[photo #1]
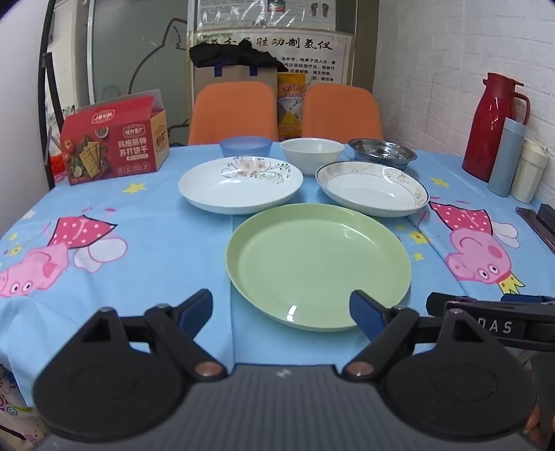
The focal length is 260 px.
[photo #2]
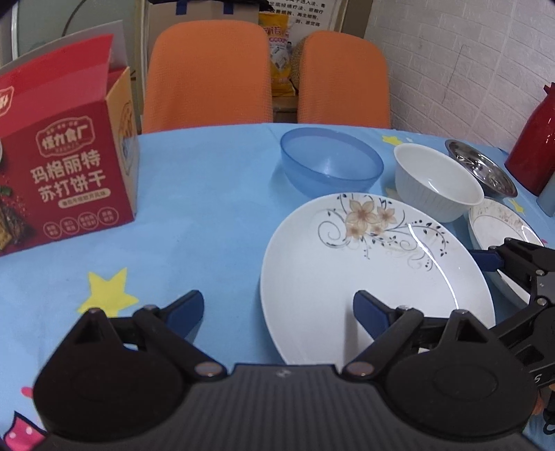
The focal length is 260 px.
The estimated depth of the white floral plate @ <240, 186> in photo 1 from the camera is 40.0cm.
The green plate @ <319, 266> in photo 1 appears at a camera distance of 25.7cm.
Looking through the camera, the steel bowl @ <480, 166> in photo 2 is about 33.7cm away.
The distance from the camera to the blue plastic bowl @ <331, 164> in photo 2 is 28.4cm.
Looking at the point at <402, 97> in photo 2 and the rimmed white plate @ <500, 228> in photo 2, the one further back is the point at <402, 97> in photo 2.
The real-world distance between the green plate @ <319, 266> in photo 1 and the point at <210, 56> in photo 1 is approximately 126.1cm.
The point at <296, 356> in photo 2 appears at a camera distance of 12.3cm.
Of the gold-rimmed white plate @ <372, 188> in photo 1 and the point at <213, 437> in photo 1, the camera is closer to the point at <213, 437> in photo 1.
